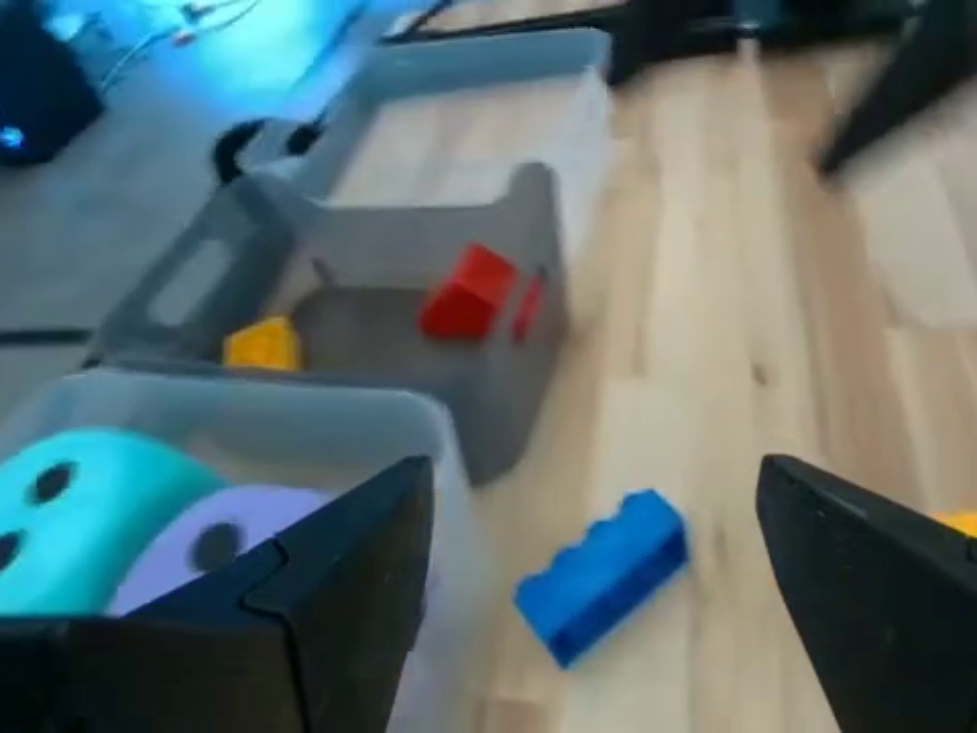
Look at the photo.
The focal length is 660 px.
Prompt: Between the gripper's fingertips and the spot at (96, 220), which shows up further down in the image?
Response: the gripper's fingertips

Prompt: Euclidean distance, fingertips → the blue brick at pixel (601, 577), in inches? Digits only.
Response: 5.0

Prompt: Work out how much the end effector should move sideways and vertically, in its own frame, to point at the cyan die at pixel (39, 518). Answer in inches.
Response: left 7.1; down 2.6

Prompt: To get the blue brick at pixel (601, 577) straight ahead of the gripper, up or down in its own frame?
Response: down

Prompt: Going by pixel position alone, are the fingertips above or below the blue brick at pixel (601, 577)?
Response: above

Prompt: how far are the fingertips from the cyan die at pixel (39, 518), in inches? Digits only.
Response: 8.4

